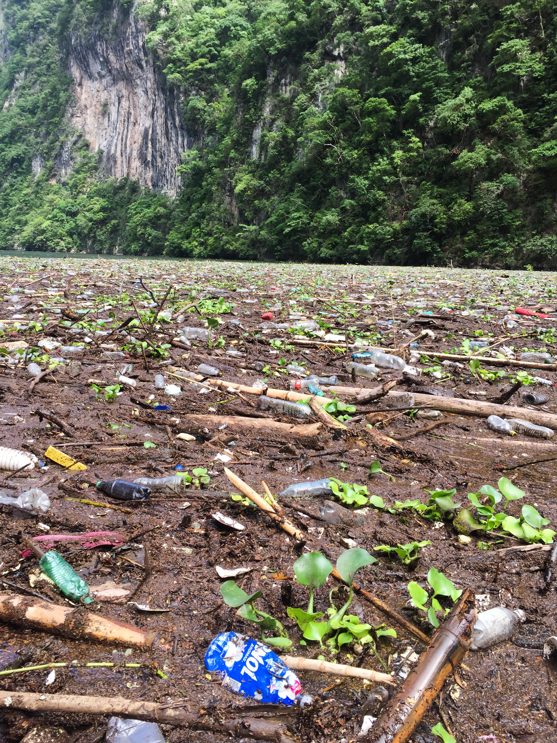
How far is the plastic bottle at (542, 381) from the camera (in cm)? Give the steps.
Edges: (533, 378), (554, 384)
Physical size ≈ 17.5 cm
Size in the image = sqrt((554 - 533)^2 + (384 - 378)^2) = 22 px
Focal length ≈ 440 px
Depth = focal length * physical size / size in the image = 440 * 17.5 / 22 = 350.0 cm
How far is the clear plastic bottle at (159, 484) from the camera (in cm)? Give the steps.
Edges: (134, 481), (185, 484)
Physical size ≈ 21.7 cm
Size in the image = sqrt((185 - 134)^2 + (484 - 481)^2) = 51 px
Depth = focal length * physical size / size in the image = 440 * 21.7 / 51 = 187.2 cm
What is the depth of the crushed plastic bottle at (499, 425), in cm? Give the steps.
Edges: (486, 420), (515, 433)
Physical size ≈ 18.7 cm
Size in the image = sqrt((515 - 486)^2 + (433 - 420)^2) = 32 px
Depth = focal length * physical size / size in the image = 440 * 18.7 / 32 = 257.1 cm
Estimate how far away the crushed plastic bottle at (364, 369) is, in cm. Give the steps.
Edges: (345, 367), (378, 373)
Physical size ≈ 27.5 cm
Size in the image = sqrt((378 - 345)^2 + (373 - 367)^2) = 34 px
Depth = focal length * physical size / size in the image = 440 * 27.5 / 34 = 355.9 cm
